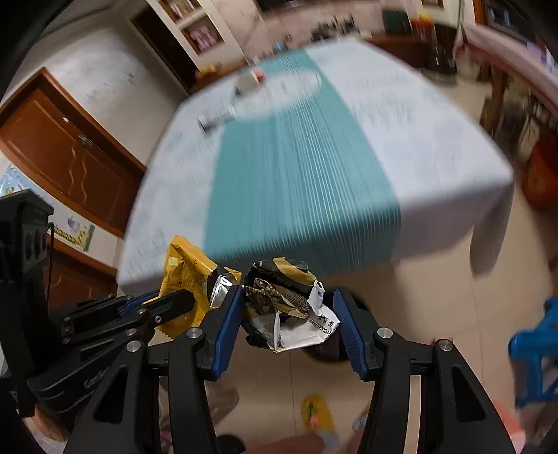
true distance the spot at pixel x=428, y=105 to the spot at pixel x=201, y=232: 34.2 cm
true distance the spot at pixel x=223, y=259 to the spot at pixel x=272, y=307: 10.8 cm
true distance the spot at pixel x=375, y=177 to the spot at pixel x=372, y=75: 24.5 cm
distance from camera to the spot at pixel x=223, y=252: 20.0 cm
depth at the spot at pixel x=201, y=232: 21.7 cm
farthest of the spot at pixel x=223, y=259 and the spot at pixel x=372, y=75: The spot at pixel x=372, y=75
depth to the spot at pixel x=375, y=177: 18.9 cm
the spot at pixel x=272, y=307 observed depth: 11.1 cm
